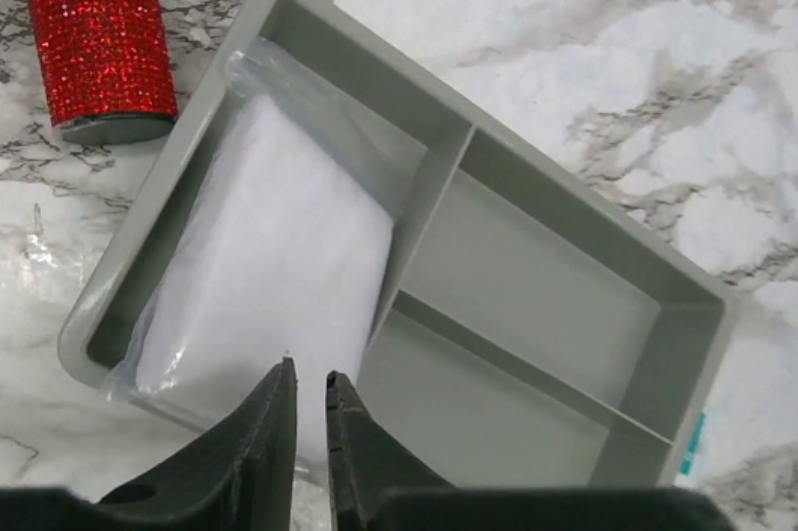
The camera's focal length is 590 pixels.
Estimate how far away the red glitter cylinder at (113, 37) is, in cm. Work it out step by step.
Actual size ≈ 3.7 cm
Edge pixels: (38, 51), (162, 29)
Size in the image = √((162 − 38)² + (51 − 29)²) = 126 px
Distance = focal length × actual size ÷ size in the image = 590 × 3.7 ÷ 126 = 17.3 cm
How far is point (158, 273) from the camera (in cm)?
20.2
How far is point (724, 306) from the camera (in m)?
0.25
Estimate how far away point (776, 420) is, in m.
0.31
